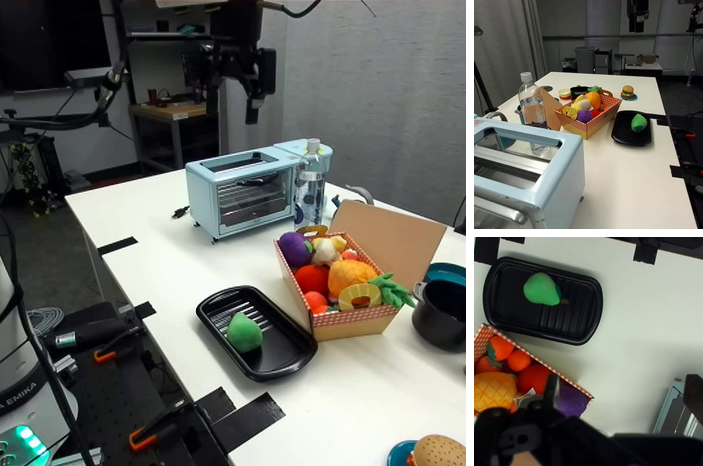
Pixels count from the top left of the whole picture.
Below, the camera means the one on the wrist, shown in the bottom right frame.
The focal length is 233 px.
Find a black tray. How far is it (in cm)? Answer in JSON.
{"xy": [581, 327], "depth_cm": 53.6}
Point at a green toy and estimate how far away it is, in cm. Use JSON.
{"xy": [541, 289], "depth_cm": 47.3}
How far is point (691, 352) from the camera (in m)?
0.581
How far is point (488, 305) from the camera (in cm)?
50.3
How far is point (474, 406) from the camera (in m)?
0.457
